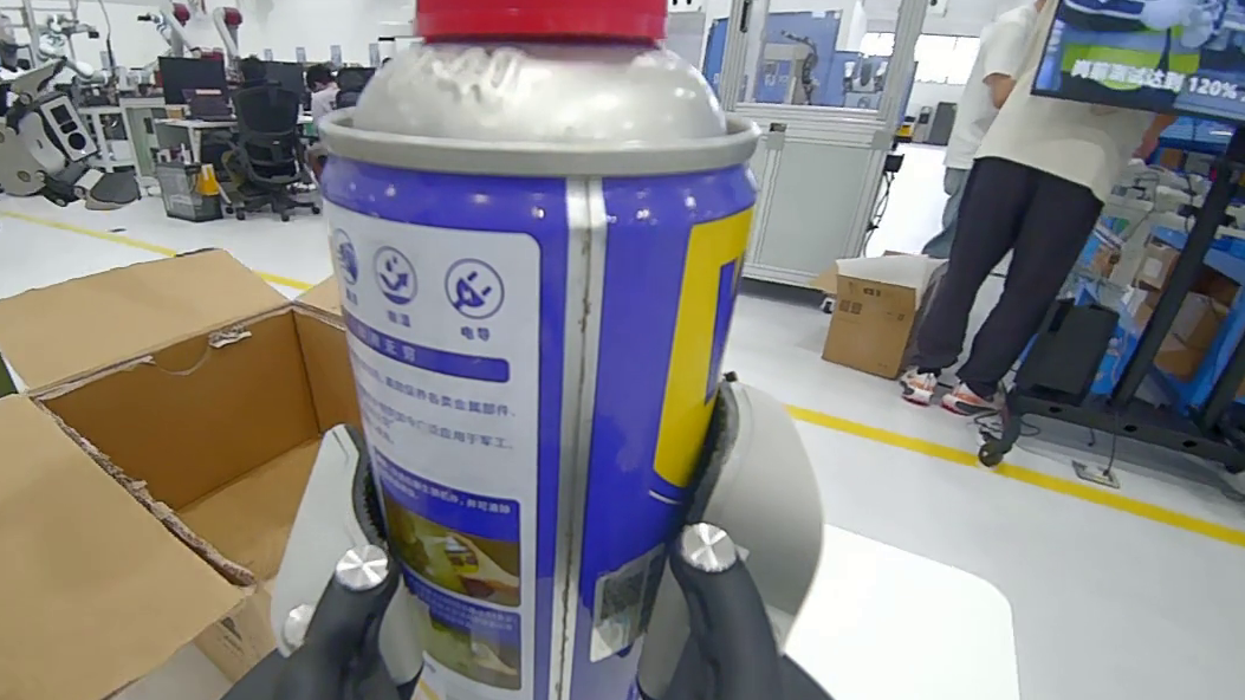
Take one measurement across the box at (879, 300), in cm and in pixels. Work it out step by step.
True size ≈ 46.0 cm
Edges: (858, 369), (893, 255)
Apparent size = √((893 − 858)² + (369 − 255)²) = 119 px
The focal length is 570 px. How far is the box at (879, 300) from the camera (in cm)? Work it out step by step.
Depth = focal length × true size / apparent size = 570 × 46.0 / 119 = 220.3 cm
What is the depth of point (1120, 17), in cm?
122.6
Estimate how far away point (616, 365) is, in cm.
7.4
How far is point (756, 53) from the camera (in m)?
2.75
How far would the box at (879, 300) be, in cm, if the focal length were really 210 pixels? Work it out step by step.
Depth = focal length × true size / apparent size = 210 × 46.0 / 119 = 81.2 cm
